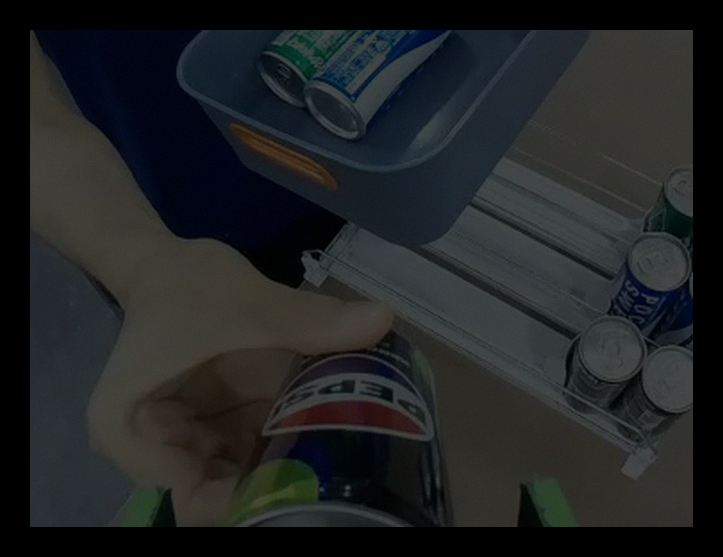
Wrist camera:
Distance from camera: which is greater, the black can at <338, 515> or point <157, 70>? point <157, 70>
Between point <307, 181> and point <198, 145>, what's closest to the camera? point <307, 181>
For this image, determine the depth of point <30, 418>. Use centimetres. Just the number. 159.0
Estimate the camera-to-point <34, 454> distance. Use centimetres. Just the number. 154.2
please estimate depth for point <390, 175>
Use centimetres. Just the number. 33.1
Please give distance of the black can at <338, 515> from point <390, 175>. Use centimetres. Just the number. 23.8
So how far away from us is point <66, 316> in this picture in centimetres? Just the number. 171.7
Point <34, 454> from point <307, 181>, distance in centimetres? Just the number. 152.1
